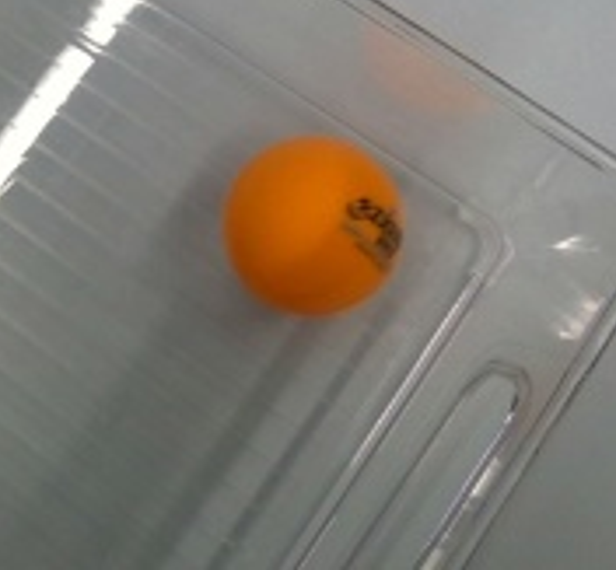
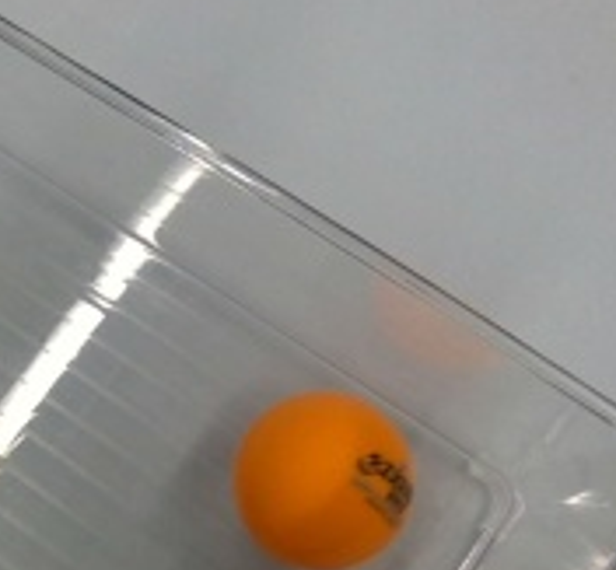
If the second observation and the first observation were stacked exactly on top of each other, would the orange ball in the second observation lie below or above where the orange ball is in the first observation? Below.
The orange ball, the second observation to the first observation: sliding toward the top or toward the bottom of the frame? Toward the top.
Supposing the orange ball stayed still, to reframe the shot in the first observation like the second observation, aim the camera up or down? Up.
